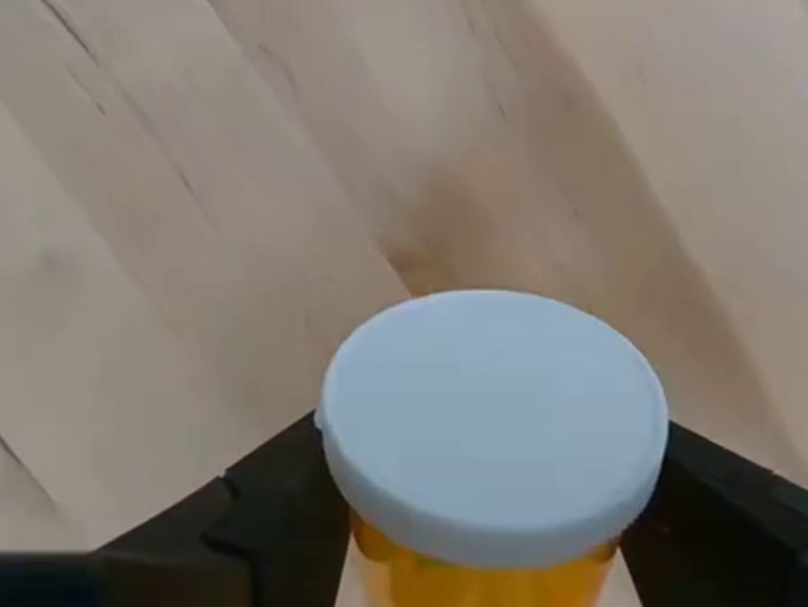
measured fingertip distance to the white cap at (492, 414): 1 in
